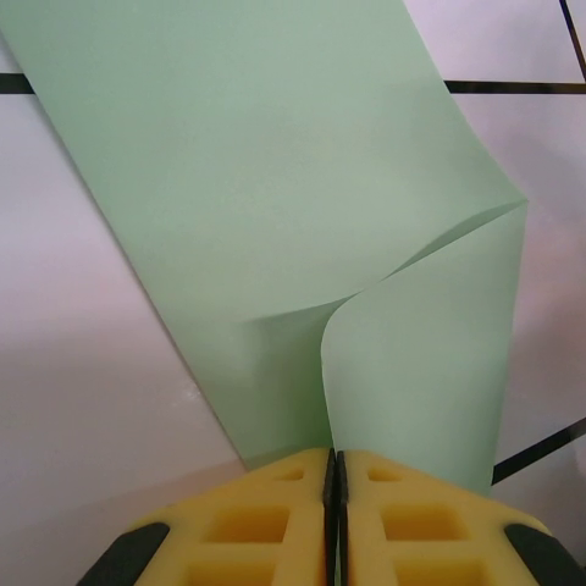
Tell me the sideways offset of the sheet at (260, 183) relative to the end effector. Answer in a sentence.
The left-right offset of the sheet with respect to the end effector is 0.6 in to the left.

What's the approach distance from the fingertips to the sheet? Answer in a sentence.
In the gripper's forward direction, the gap from the tips to the sheet measures 1.3 in.

